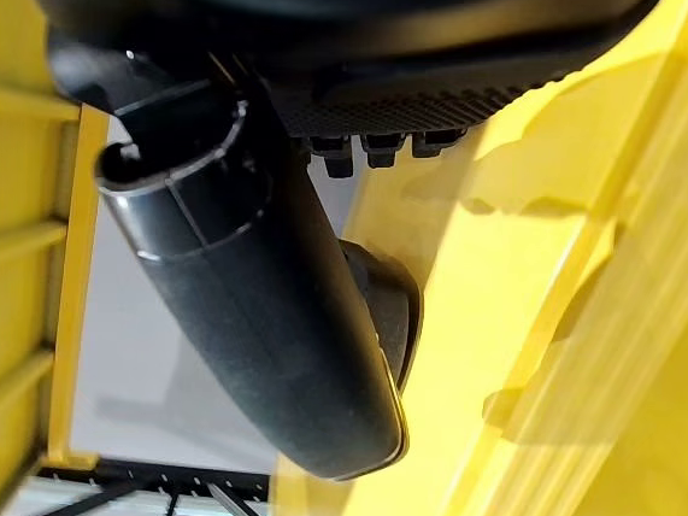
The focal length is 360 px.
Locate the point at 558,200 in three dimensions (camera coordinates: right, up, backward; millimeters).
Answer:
(59, 16, -100)

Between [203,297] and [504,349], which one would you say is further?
[504,349]

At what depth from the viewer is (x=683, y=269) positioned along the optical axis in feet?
0.29

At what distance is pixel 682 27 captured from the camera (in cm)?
7.8

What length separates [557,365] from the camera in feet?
0.26

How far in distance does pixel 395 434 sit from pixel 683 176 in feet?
0.29

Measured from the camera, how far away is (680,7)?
7.8 centimetres

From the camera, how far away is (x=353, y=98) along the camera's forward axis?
6.3 cm

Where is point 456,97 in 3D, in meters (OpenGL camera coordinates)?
(0.020, 0.028, -0.064)

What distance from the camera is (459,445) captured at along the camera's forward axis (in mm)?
121

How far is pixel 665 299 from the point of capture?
89mm

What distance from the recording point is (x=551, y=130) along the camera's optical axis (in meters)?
0.11

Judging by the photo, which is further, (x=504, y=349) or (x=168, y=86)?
(x=504, y=349)

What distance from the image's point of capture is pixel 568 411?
0.08 meters

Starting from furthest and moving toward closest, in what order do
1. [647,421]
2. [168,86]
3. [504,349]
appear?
[504,349]
[647,421]
[168,86]

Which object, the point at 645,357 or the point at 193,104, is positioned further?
the point at 645,357

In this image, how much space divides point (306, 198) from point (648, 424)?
8.4 centimetres

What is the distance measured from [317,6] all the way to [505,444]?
0.12m

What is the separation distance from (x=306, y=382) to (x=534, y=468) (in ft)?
0.26

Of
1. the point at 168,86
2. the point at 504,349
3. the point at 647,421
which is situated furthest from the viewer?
the point at 504,349

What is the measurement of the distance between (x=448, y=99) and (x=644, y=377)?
6.9cm

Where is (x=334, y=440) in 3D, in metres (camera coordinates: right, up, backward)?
(-0.002, -0.038, -0.075)

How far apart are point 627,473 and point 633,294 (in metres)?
0.04
